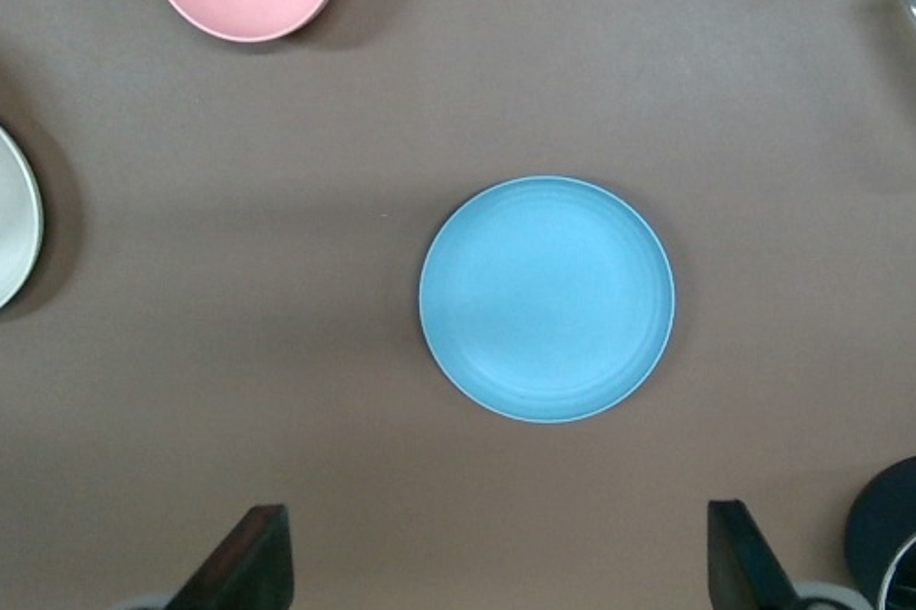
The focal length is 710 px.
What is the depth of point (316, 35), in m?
0.540
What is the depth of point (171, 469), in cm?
60.8
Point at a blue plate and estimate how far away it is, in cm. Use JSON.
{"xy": [546, 297], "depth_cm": 56.9}
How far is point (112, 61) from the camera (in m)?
0.546
